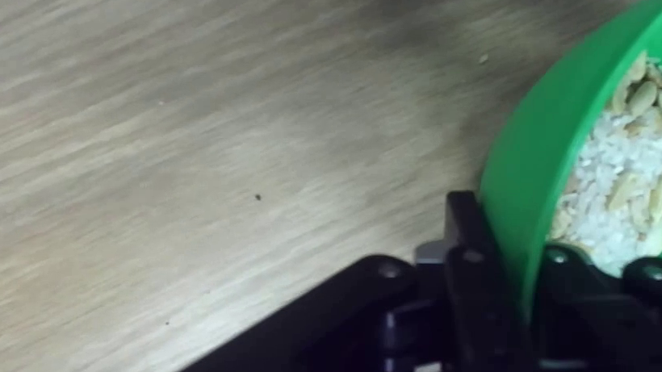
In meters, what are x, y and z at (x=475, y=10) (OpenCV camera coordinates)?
(0.049, -0.060, 0.195)

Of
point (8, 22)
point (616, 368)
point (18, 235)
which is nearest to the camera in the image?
point (616, 368)

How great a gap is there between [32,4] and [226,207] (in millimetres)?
84

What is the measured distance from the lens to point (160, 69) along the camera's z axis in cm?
18.9

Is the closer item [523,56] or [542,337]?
[542,337]

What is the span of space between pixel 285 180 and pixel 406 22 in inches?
2.64

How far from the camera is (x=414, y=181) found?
8.31 inches

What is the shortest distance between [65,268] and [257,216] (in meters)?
0.064

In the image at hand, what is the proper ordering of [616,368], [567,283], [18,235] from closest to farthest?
1. [616,368]
2. [567,283]
3. [18,235]

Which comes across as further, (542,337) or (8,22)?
(8,22)

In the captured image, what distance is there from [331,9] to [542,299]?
0.379ft

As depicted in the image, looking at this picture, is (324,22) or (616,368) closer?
(616,368)

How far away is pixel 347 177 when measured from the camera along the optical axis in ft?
0.681

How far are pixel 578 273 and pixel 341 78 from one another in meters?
0.106

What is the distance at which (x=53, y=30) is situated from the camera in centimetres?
18.2

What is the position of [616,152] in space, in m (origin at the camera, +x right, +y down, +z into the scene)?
(0.094, -0.011, 0.188)

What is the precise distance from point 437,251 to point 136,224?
110 millimetres

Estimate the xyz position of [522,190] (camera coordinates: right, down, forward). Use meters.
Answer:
(0.043, 0.001, 0.130)

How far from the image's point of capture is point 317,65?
19.4 cm

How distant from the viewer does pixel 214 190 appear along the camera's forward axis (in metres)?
0.203

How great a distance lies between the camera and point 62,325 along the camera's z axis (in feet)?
0.693

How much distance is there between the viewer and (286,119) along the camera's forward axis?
199mm

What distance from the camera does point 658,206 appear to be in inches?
7.64
